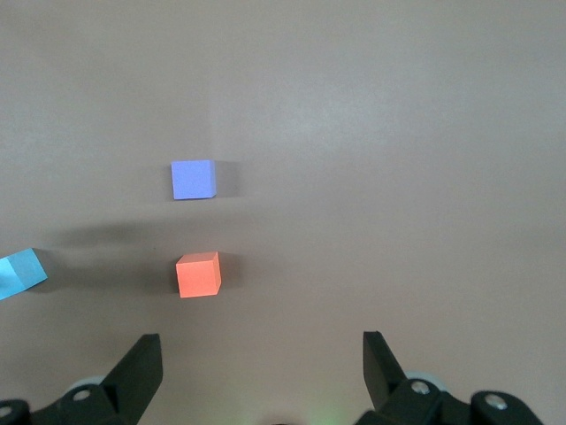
For grasp planning: is the width of the blue block located at <193, 176> less than 100 mm? Write 1 for yes and 0 for no. Answer: 1
To get the orange block located at <199, 279> to the blue block located at <193, 176>, which way does it have to go in the frame: down or up? Answer: up
Would the orange block located at <199, 279> turn out narrow enough for fingers spreading to 120 mm? Write 1 for yes and 0 for no. Answer: 1
